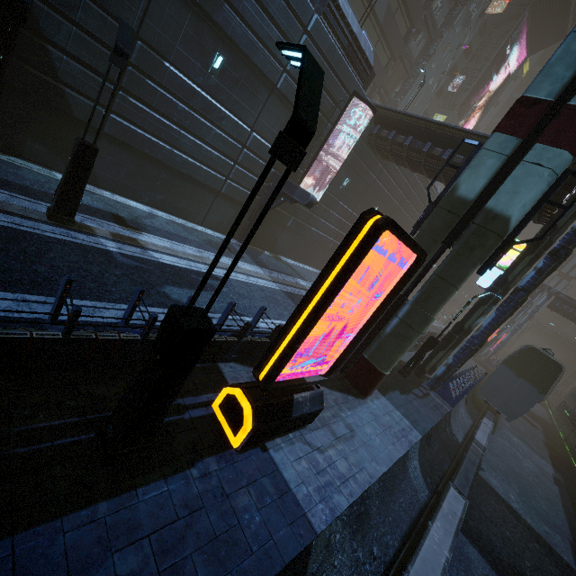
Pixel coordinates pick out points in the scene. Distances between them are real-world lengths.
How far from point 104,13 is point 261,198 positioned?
10.0 metres

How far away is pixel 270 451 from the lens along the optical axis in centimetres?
581

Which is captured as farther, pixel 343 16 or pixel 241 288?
pixel 343 16

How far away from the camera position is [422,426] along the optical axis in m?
10.9

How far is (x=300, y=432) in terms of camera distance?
6.78 m

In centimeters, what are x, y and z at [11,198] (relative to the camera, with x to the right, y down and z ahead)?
(-791, -256, 823)

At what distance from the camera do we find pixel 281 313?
40.8 ft

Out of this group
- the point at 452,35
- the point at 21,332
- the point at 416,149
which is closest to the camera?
the point at 21,332

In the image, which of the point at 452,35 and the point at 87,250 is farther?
the point at 452,35

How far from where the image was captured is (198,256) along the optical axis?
12609 mm

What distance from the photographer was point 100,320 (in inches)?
244

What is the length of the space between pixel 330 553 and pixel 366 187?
77.4 ft

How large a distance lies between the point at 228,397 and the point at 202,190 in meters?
13.1

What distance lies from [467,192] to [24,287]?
11605mm

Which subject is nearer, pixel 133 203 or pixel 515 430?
pixel 133 203

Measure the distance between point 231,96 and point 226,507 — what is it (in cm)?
1583

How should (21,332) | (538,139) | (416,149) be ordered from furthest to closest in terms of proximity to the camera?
(416,149), (538,139), (21,332)

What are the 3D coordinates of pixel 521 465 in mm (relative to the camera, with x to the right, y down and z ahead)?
(13431, 10222, 16562)

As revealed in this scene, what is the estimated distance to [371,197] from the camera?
25.2m

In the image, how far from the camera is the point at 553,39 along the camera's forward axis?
43500mm

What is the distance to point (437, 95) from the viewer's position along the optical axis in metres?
44.2

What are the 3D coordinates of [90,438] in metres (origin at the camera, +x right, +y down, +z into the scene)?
(-2.86, 2.18, 4.17)

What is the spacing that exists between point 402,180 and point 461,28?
2767 cm
